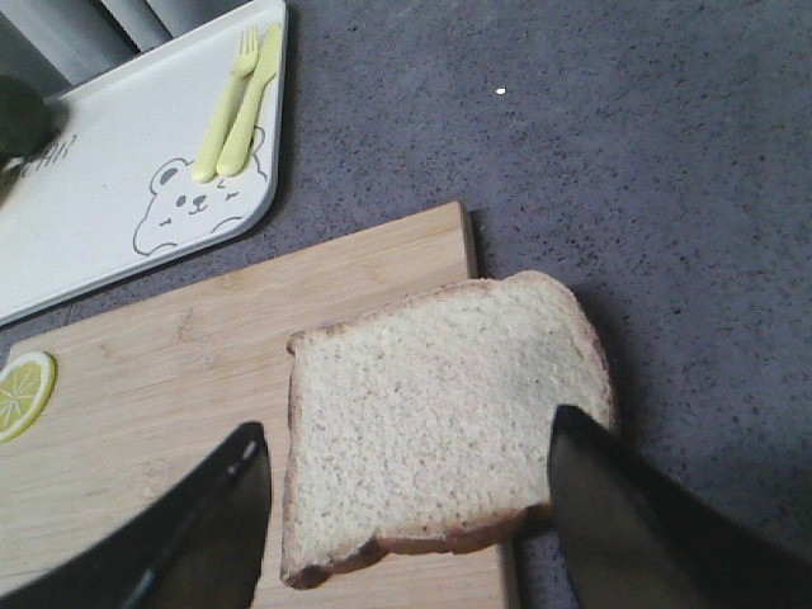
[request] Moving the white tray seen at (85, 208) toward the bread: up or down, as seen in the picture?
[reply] down
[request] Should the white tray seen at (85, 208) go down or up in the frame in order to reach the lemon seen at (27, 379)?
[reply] down
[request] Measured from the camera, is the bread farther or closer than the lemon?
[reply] closer
